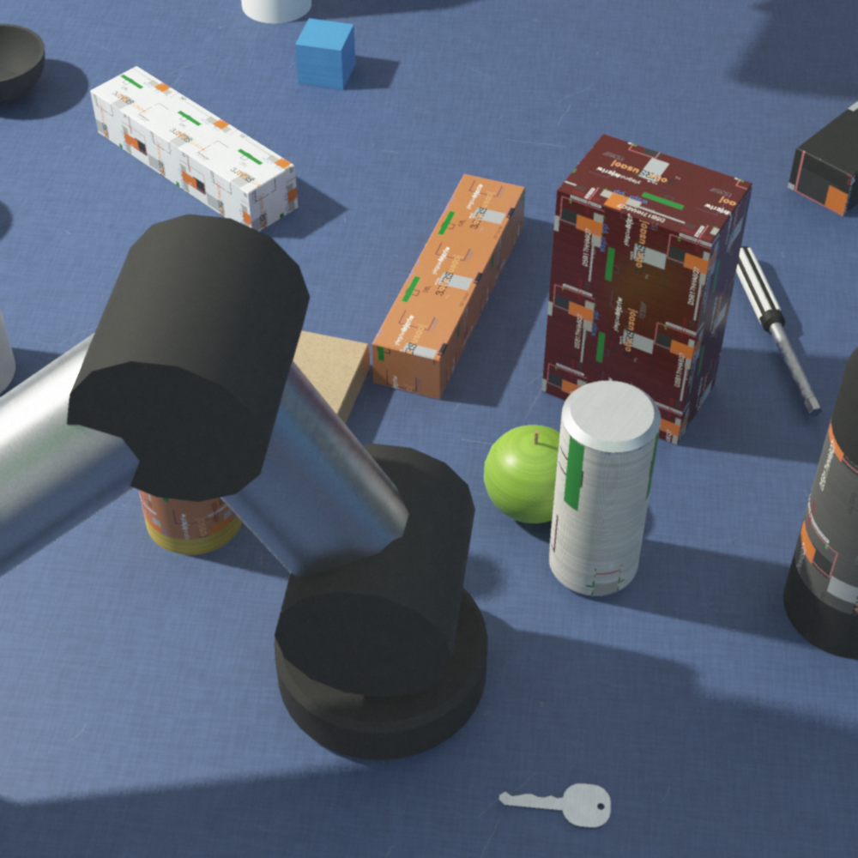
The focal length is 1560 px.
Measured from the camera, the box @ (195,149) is 1145 mm away.
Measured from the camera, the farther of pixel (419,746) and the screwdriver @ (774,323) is the screwdriver @ (774,323).
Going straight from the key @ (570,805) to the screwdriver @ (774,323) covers 393 mm.
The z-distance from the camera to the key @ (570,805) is 823 mm.
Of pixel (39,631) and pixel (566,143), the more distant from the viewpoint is pixel (566,143).
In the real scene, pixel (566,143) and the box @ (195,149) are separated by 288 mm, point to point.
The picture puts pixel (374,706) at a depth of 827 mm.
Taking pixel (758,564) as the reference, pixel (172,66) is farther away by 352 mm.
